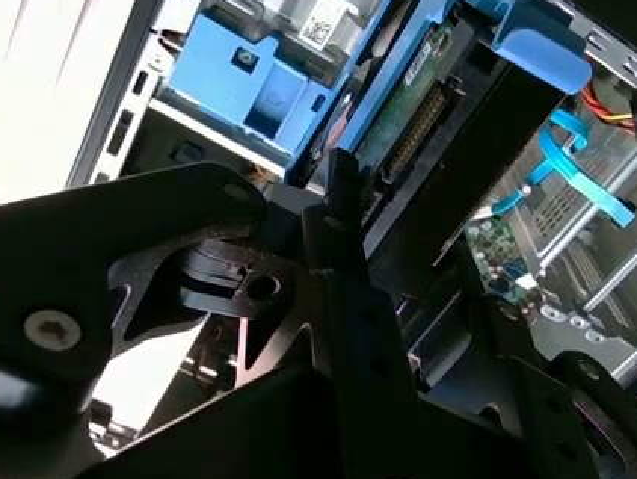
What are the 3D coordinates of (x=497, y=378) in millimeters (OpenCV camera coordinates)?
(32, 25, 104)

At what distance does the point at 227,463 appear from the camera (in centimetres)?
6.9

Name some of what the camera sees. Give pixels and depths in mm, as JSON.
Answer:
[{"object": "disk", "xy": [427, 120], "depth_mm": 138}]

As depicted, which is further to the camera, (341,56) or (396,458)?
(341,56)

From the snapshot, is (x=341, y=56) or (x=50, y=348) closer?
(x=50, y=348)

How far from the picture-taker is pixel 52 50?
45.8cm

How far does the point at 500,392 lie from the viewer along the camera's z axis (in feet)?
0.329

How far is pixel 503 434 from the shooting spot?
9.0 centimetres

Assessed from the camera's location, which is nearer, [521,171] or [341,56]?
[341,56]

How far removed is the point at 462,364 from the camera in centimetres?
12.1

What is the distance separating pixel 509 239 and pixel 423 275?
14.43 inches

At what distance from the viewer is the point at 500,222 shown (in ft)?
1.584

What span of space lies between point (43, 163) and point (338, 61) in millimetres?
326

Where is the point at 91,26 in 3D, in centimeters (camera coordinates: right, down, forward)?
(-16.6, -15.6, 44.7)

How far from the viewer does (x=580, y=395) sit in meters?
0.112

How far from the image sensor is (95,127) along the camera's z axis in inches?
11.84

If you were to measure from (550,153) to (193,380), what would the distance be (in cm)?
33.5

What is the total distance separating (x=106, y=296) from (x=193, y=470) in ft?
0.085
